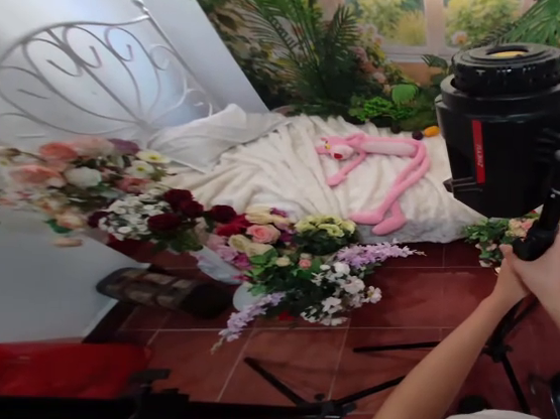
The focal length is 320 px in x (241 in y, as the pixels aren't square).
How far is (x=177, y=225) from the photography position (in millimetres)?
1455

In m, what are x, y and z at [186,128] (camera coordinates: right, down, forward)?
(-0.492, -0.653, 2.751)

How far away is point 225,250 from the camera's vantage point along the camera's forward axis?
1.798 m

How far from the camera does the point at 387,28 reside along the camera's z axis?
94.33 inches

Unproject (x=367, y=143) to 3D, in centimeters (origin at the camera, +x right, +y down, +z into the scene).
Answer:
(48.4, -56.2, 215.6)

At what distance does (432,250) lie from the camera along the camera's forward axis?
1863 mm

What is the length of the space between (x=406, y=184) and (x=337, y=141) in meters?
0.698

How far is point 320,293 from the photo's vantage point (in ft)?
4.892

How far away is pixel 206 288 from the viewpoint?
2.233 metres

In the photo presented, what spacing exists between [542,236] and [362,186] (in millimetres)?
1597

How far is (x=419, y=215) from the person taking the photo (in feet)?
5.263

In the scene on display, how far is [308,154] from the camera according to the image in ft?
7.676

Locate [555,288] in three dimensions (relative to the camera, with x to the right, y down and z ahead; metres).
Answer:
(0.294, 0.121, 0.285)

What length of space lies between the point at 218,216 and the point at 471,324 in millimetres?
1173

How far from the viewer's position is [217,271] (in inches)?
101.08
